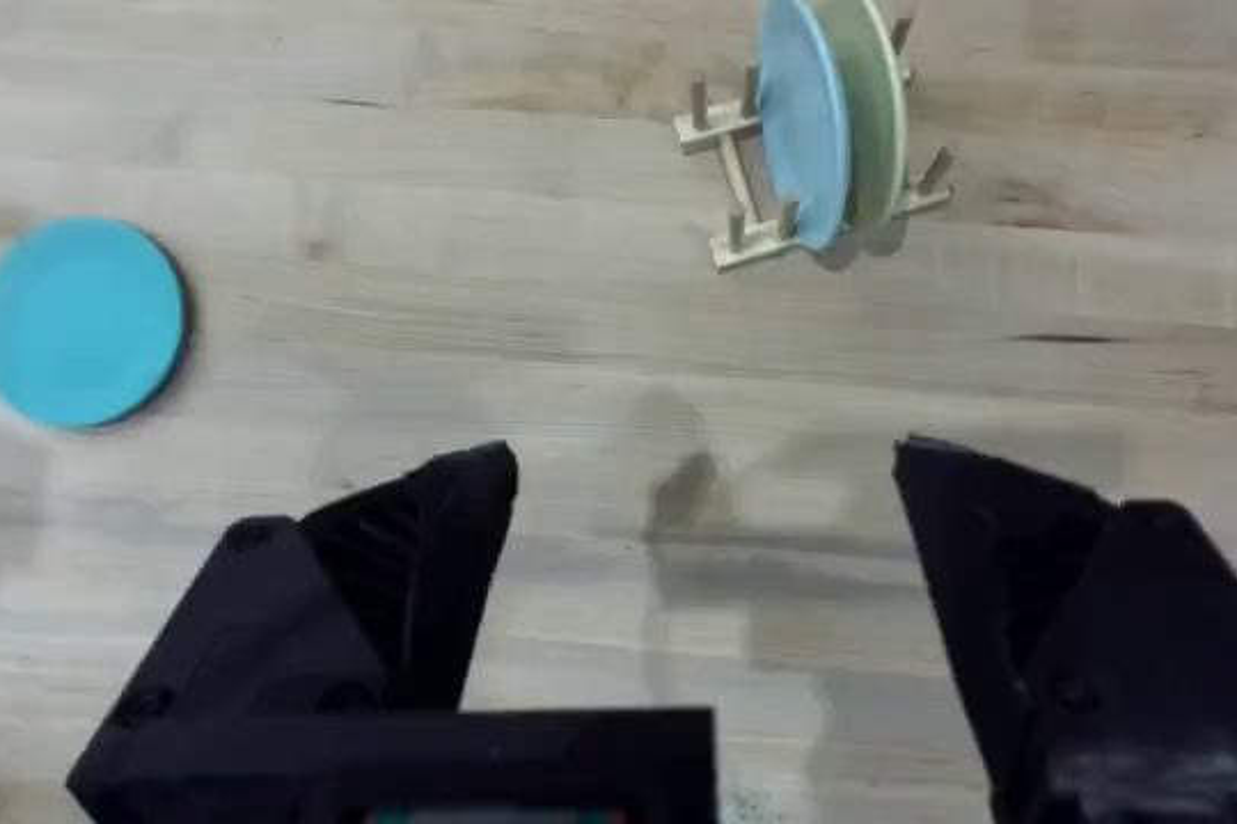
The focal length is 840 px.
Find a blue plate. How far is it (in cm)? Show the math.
Position in the image: (81, 305)
Endpoints: (80, 218), (80, 424)
Span in the image = 424 - 218 = 206 px
Real span ~ 11.4 cm
Depth = focal length * real span / span in the image = 840 * 11.4 / 206 = 46.5 cm
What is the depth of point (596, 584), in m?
0.438
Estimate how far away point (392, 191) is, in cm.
45.9
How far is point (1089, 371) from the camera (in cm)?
43.7
